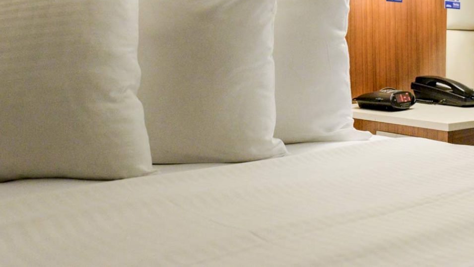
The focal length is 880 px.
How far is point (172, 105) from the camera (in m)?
1.779
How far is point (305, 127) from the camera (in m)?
1.983
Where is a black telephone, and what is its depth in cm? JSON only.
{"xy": [449, 93], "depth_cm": 243.4}
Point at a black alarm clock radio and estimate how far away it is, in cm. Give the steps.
Pixel: (386, 100)
Endpoints: (354, 100), (415, 99)
Size in pixels = √((415 − 354)² + (100 − 99)²) = 61 px
Actual size ≈ 16.1 cm
Depth = focal length × actual size ÷ size in pixels = 880 × 16.1 ÷ 61 = 232.3 cm
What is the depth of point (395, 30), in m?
2.601
